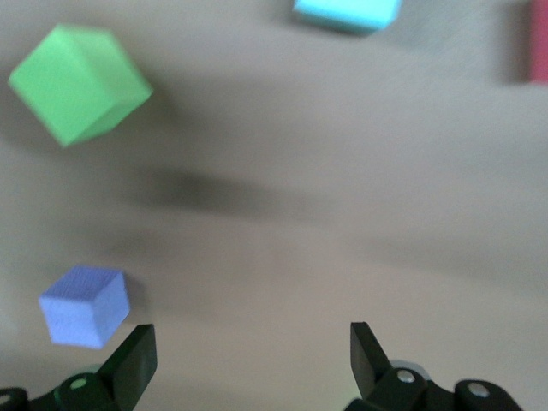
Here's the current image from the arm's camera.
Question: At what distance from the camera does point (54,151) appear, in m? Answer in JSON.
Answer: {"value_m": 0.329}

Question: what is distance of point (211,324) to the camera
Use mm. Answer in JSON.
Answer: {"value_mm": 403}

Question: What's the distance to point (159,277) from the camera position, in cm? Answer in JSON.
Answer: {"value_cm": 38.1}

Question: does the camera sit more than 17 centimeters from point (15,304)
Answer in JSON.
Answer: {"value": true}

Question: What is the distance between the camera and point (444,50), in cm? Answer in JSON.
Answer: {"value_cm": 25.4}

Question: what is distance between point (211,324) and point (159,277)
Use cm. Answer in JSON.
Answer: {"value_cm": 8.5}

